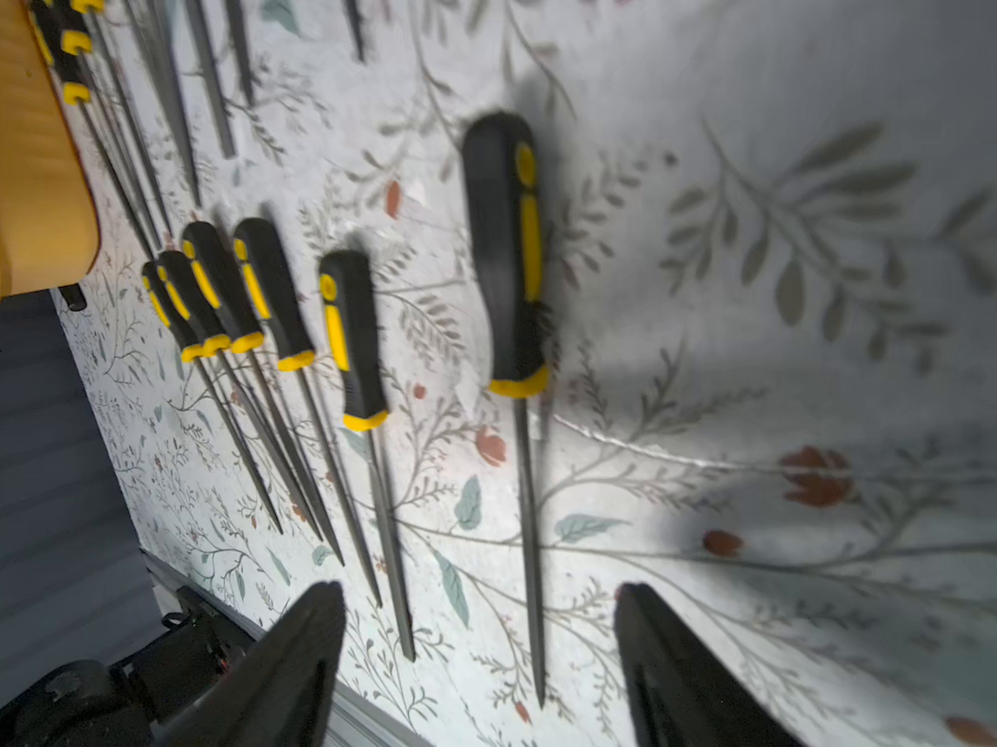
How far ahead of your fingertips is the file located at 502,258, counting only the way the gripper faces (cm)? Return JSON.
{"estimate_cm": 3.4}
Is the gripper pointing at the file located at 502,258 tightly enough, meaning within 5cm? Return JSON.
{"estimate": false}
